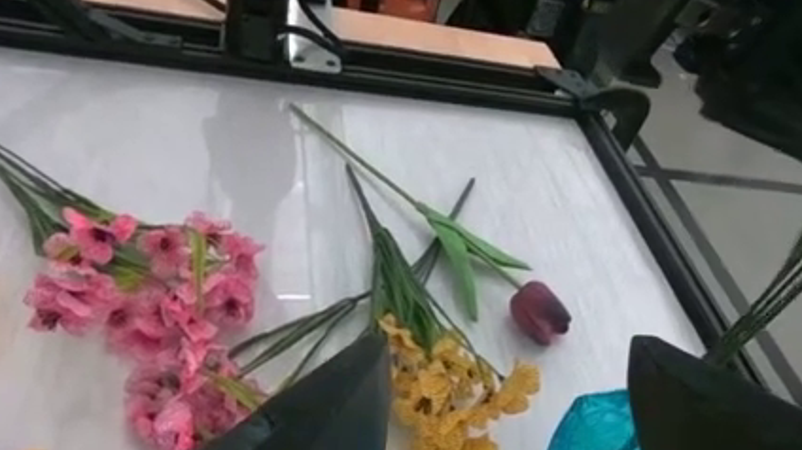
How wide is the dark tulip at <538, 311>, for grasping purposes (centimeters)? ~4 cm
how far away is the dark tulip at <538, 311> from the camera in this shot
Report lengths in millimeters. ~443 mm
